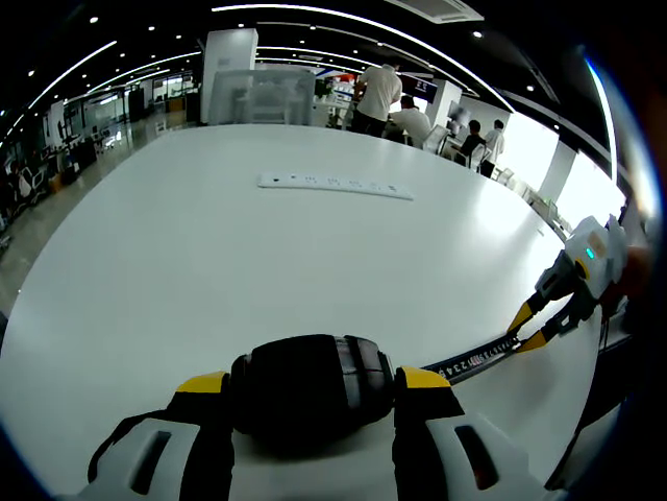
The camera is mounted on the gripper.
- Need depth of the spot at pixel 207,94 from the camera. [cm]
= 327.5
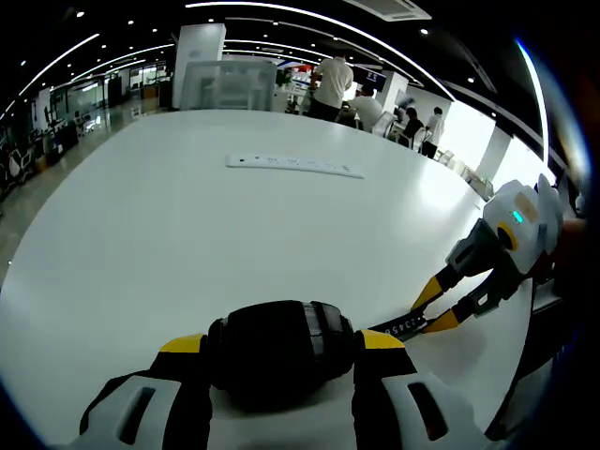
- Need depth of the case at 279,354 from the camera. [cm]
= 6.9
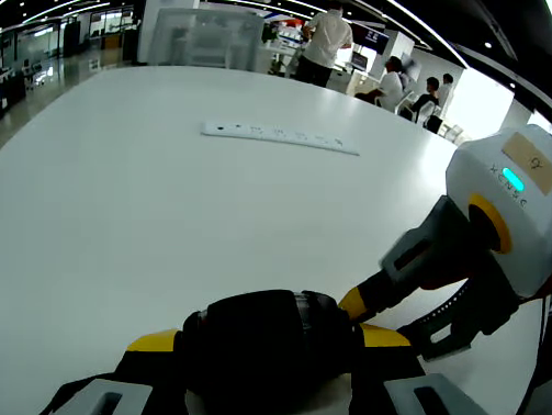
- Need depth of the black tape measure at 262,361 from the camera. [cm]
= 6.8
